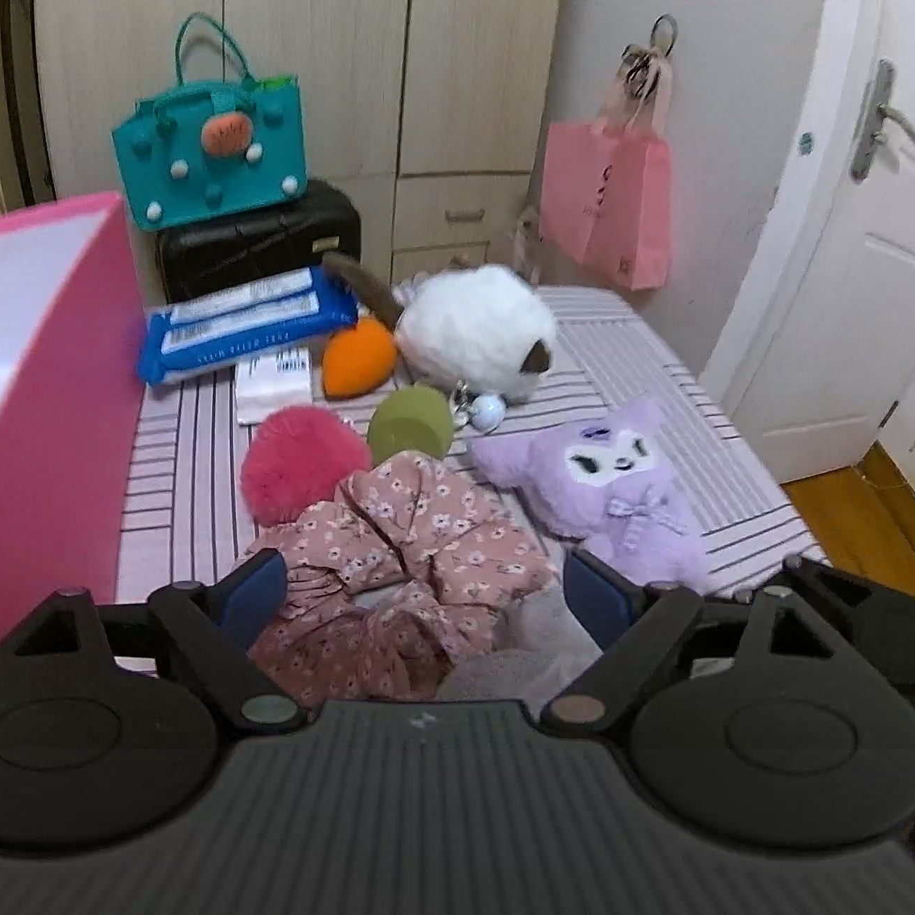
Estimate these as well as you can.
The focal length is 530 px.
Moving your eyes downward from the top of the picture, which do you hit first: the purple plush seen at (599, 481) or the white round plush seen at (470, 325)?
a: the white round plush b: the purple plush
Answer: a: the white round plush
Which vertical edge of the frame is the closest one to the purple plush seen at (599, 481), left or right?
a: left b: right
Answer: b: right
